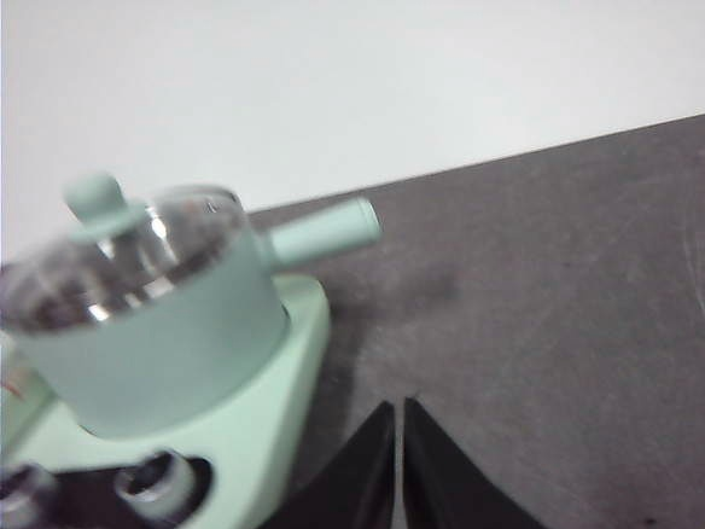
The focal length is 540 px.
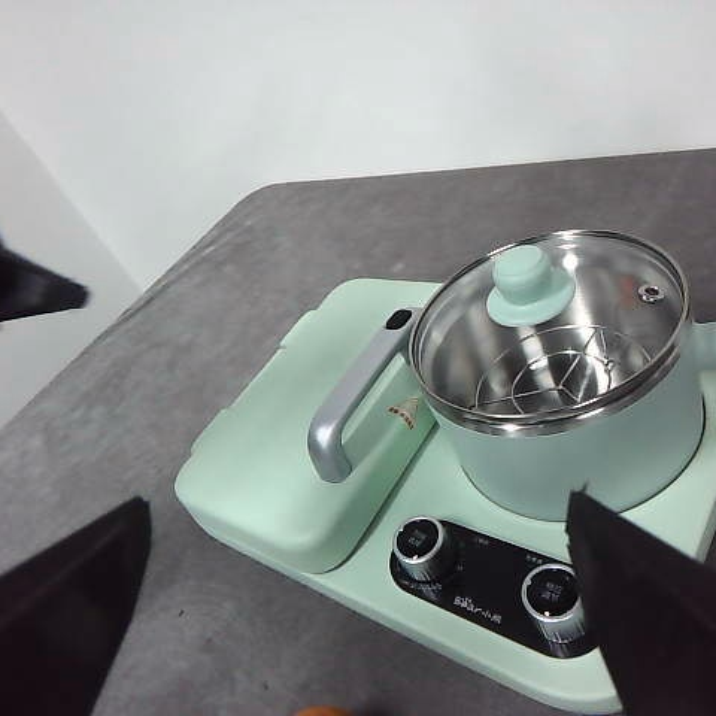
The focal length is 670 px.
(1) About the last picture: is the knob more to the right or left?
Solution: right
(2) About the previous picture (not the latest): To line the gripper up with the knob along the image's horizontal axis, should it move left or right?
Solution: left
